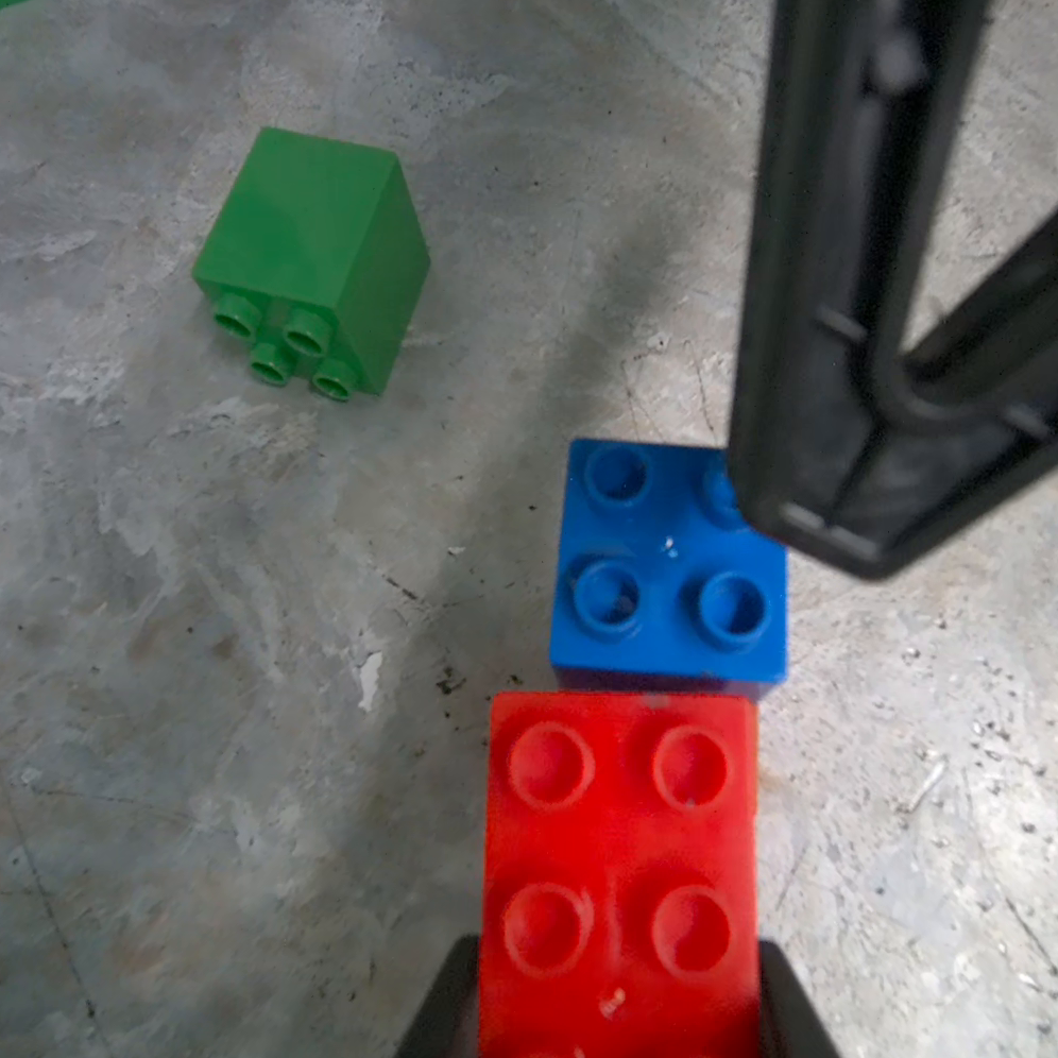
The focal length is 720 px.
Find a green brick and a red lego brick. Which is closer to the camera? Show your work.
Green brick: pixel (313, 263), depth ≈ 14.7 cm
Red lego brick: pixel (617, 927), depth ≈ 8.0 cm
Comparison: 8.0 < 14.7
Closer to the camera: red lego brick
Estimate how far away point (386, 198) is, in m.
0.15
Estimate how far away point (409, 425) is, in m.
0.17
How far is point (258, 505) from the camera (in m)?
0.17
